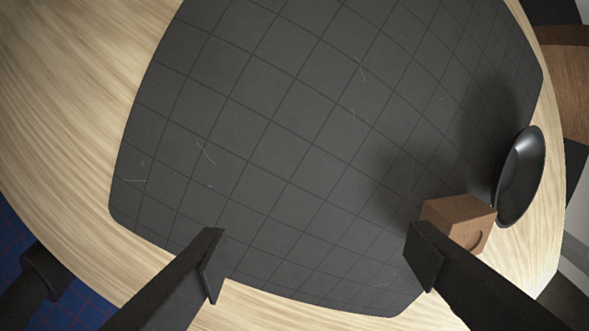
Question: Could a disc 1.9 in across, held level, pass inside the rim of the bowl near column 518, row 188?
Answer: yes

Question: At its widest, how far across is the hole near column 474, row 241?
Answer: approx. 0.9 in

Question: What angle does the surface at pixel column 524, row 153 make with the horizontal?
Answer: approx. 39 degrees

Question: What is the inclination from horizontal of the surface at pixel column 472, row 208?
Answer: approx. 90 degrees

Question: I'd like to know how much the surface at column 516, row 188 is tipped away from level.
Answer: approx. 39 degrees

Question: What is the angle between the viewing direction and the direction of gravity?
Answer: approx. 19 degrees

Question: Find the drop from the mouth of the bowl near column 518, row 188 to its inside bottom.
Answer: approx. 1.0 in

